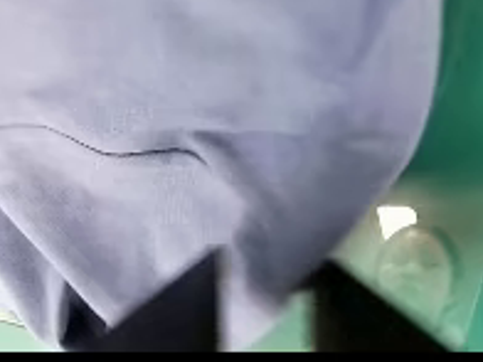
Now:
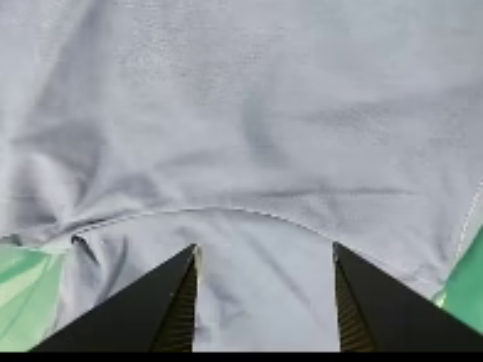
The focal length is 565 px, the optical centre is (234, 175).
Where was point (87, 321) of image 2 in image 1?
on the gripper
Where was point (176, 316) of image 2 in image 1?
on the gripper
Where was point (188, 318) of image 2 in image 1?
on the gripper
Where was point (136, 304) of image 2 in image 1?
on the gripper
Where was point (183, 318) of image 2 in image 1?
on the gripper
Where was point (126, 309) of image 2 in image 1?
on the gripper
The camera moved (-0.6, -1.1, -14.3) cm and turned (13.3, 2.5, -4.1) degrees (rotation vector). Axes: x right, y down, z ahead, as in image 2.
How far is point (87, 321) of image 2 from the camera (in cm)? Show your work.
Match in image 1: it moves with the camera, so can't triangulate
Estimated depth ≈ 11.6 cm
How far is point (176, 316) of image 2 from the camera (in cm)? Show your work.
Match in image 1: it moves with the camera, so can't triangulate
Estimated depth ≈ 14.1 cm
